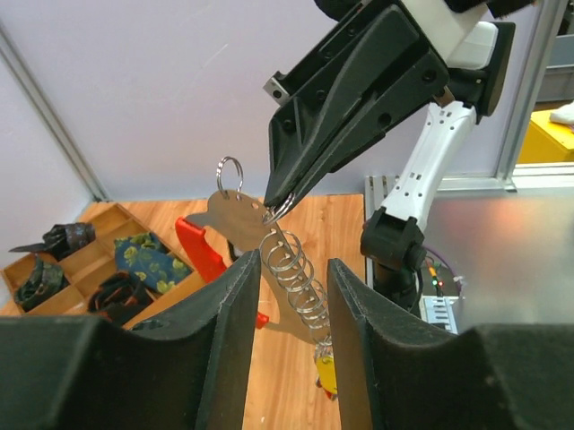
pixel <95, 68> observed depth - 0.734 meters
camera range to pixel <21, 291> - 0.621 meters
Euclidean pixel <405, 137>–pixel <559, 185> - 0.329 meters
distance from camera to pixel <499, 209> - 0.695 meters
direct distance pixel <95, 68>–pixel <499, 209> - 0.885 meters
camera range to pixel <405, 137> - 0.758 meters
